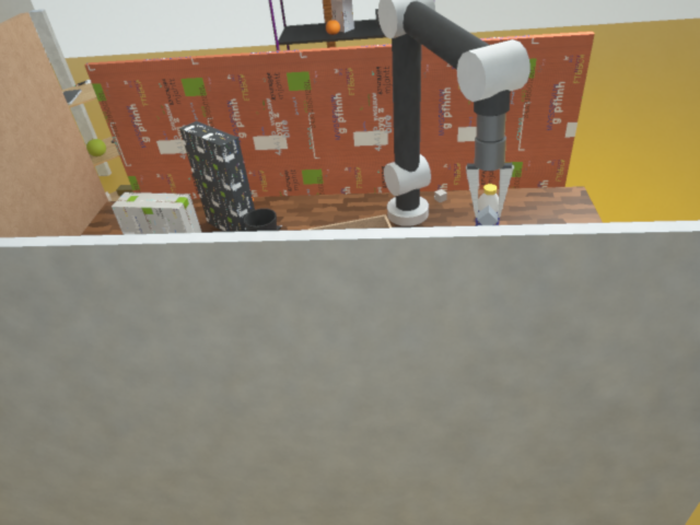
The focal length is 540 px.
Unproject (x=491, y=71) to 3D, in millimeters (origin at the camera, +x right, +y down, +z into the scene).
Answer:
(238, -321, 905)

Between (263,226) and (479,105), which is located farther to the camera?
(263,226)

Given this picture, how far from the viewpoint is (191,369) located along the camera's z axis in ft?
2.729

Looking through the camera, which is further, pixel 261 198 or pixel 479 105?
pixel 261 198

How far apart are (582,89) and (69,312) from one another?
1442 mm

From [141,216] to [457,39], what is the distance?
792mm

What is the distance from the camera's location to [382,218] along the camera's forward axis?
4.476ft

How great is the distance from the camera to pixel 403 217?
142.9 centimetres

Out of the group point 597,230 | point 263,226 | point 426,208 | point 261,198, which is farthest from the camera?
point 261,198

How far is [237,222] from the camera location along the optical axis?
140.6 centimetres

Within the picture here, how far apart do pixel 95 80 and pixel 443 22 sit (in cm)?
113.6

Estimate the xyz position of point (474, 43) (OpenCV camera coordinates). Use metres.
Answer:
(0.222, -0.392, 0.963)

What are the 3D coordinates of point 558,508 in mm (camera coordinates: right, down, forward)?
(392, 462, 1014)

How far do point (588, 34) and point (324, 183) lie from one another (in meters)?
0.886

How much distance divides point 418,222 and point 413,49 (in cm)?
44.9

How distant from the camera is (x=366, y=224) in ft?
4.486

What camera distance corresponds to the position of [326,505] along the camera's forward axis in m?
1.074

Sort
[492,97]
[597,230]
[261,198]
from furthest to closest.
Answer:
[261,198]
[492,97]
[597,230]

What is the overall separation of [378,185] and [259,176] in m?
0.402

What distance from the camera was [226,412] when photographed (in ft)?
2.947

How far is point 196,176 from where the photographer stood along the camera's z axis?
143.5 cm

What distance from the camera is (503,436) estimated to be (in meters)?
0.884
